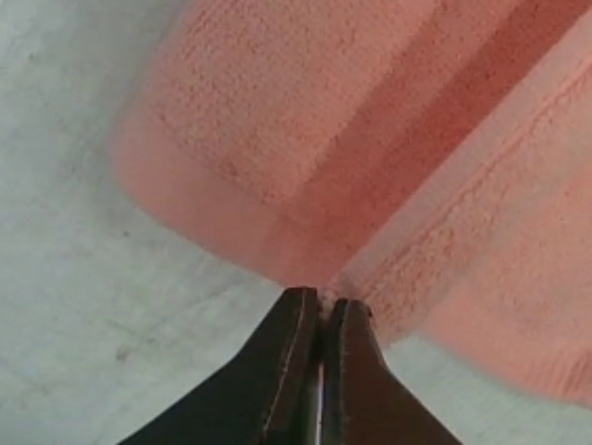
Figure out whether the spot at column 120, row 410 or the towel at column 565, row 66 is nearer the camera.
the towel at column 565, row 66
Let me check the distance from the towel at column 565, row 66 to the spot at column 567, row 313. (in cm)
6.4 centimeters
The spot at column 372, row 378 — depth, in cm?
10.1 centimeters
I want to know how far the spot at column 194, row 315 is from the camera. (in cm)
19.2 centimeters
